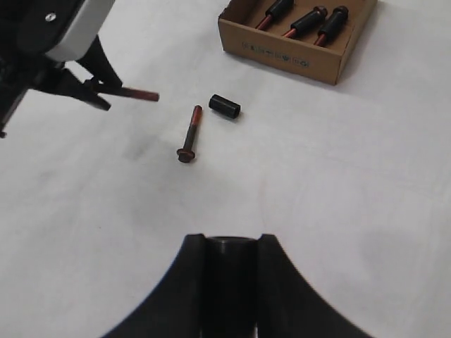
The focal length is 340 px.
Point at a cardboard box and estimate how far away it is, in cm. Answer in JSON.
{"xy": [289, 57], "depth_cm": 38.0}
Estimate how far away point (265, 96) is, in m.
0.384
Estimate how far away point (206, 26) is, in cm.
44.5
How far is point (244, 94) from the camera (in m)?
0.390
